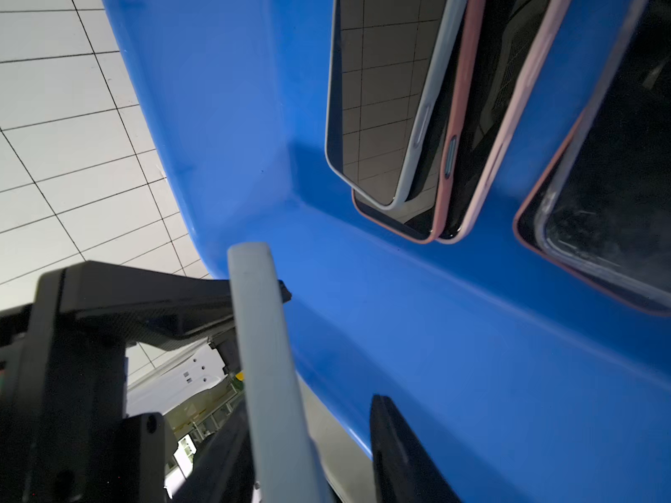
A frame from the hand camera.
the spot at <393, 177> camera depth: 181 mm
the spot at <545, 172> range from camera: 139 mm
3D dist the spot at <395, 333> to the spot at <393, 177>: 95 mm
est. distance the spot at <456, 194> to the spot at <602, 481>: 133 mm
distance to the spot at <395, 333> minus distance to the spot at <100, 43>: -272 mm
